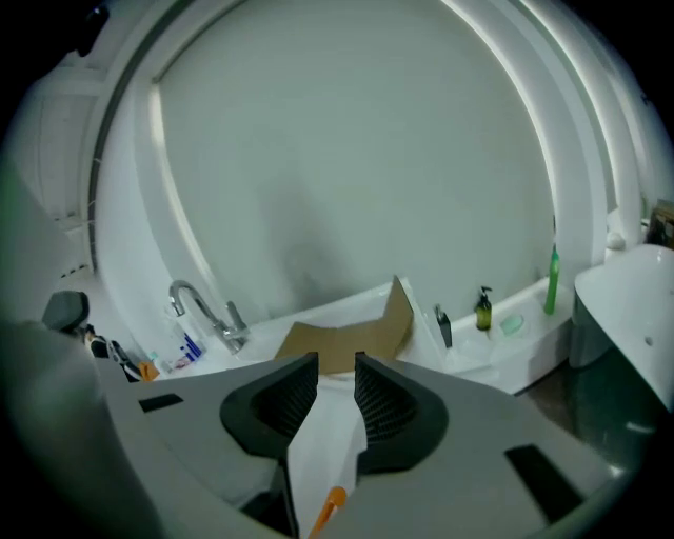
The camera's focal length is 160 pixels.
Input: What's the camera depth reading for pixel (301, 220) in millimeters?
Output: 511 mm
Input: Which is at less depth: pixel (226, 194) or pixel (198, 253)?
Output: Pixel (226, 194)
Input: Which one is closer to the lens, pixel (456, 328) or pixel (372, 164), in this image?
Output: Pixel (372, 164)
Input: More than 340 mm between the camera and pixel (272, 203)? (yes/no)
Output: Yes
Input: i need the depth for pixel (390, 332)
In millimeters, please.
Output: 249 mm
